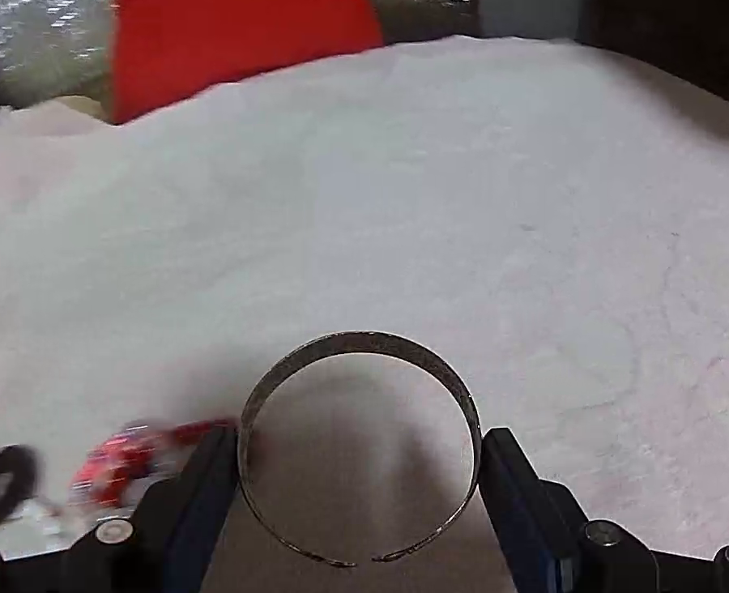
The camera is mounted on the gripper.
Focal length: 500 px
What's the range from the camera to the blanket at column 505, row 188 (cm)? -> 28.4 cm.
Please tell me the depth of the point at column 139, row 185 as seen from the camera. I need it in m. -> 0.383 m.
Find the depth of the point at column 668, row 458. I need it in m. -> 0.155 m.
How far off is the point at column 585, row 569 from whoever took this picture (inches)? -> 2.6 in.
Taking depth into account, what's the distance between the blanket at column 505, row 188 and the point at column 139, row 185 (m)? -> 0.293 m.
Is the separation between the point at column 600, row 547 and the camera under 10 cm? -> Yes.
